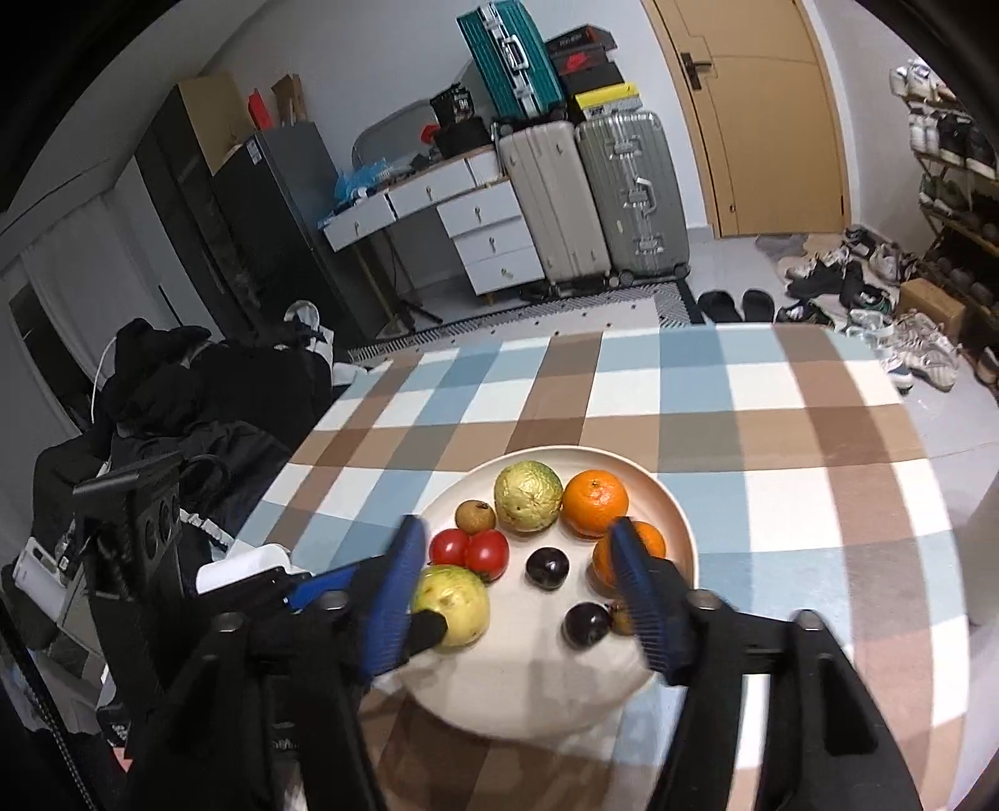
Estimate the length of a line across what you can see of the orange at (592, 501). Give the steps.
Actual size ≈ 4.4 cm
Endpoints: (568, 524), (617, 479)
Size in the image = √((617 - 568)² + (524 - 479)²) = 67 px
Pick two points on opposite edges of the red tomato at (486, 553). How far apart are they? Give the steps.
Actual size ≈ 2.9 cm
Endpoints: (467, 546), (507, 562)
Size in the image = √((507 - 467)² + (562 - 546)²) = 43 px
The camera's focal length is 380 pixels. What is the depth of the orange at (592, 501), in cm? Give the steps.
Depth = focal length · actual size / size in the image = 380 · 4.4 / 67 = 25.0 cm
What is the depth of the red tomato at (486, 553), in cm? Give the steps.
Depth = focal length · actual size / size in the image = 380 · 2.9 / 43 = 25.6 cm
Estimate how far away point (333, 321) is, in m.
2.170
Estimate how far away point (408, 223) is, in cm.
219.1
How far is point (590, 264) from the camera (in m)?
1.638
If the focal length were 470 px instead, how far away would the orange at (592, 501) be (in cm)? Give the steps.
Depth = focal length · actual size / size in the image = 470 · 4.4 / 67 = 30.9 cm
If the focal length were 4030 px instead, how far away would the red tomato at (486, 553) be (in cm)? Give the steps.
Depth = focal length · actual size / size in the image = 4030 · 2.9 / 43 = 271.8 cm
